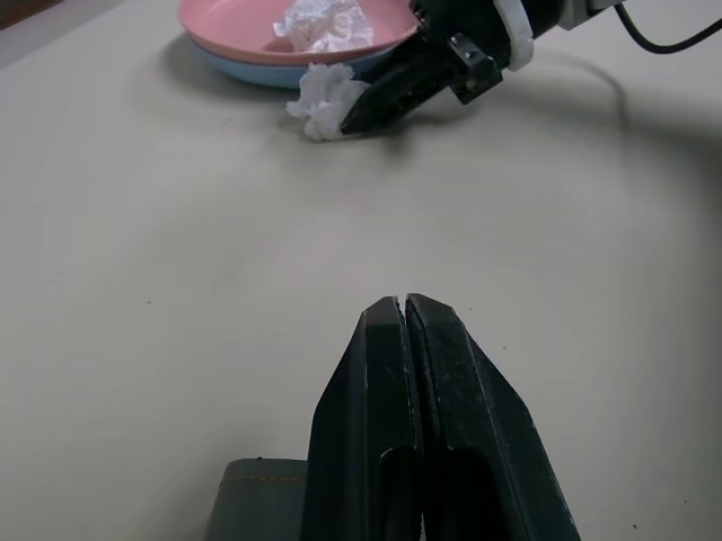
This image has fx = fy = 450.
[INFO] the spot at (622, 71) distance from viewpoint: 30.9 cm.
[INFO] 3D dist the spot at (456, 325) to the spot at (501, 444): 2.3 cm.
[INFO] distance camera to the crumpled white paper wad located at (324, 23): 30.8 cm.
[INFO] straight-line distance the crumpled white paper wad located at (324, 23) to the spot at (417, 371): 30.6 cm.
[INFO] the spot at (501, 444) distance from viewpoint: 5.9 cm.
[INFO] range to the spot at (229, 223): 22.7 cm.
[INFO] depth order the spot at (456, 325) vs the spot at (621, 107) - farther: The spot at (621, 107).
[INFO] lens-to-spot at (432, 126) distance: 27.4 cm.
